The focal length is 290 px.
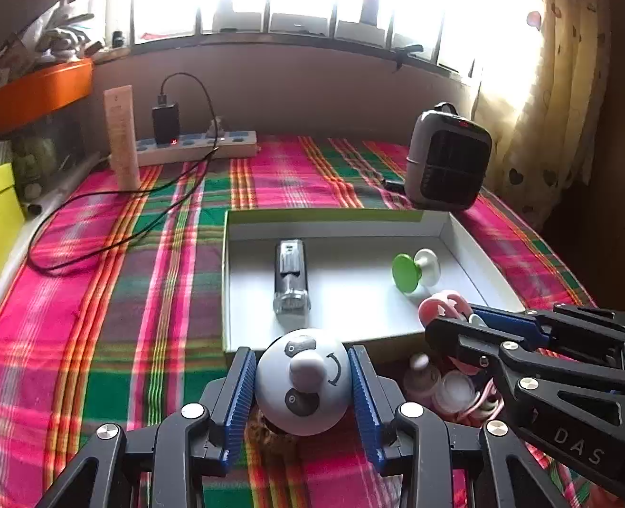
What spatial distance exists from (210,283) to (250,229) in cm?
6.6

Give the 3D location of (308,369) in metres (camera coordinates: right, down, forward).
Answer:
(-0.001, 0.040, 0.098)

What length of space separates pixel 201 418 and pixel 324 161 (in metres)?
0.449

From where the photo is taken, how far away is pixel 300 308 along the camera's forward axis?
21.1 cm

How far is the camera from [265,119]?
0.566 m

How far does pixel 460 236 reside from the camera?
0.943 ft

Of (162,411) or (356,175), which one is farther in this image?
(356,175)

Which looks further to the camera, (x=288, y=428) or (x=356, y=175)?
(x=356, y=175)

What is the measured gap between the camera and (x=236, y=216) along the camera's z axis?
0.257 m

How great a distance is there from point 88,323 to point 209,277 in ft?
0.372

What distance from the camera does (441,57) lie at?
0.583 m

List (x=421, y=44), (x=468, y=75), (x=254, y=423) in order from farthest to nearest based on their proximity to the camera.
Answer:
(x=468, y=75) → (x=421, y=44) → (x=254, y=423)

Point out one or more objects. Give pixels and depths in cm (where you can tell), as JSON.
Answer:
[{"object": "plaid cloth", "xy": [120, 290], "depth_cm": 20.9}, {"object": "shallow white tray", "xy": [348, 283], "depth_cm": 24.7}, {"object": "round panda-face toy", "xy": [302, 380], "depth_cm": 9.7}, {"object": "green-and-white spool", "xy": [414, 268], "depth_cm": 22.7}, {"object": "black-and-clear gadget", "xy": [291, 273]}]

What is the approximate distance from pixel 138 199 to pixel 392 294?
317 mm

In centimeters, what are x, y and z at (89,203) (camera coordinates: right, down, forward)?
(-30.2, -7.7, 31.1)

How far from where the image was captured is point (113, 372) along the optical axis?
15.4 centimetres

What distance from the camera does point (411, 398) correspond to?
0.166 m

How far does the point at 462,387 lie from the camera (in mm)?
162
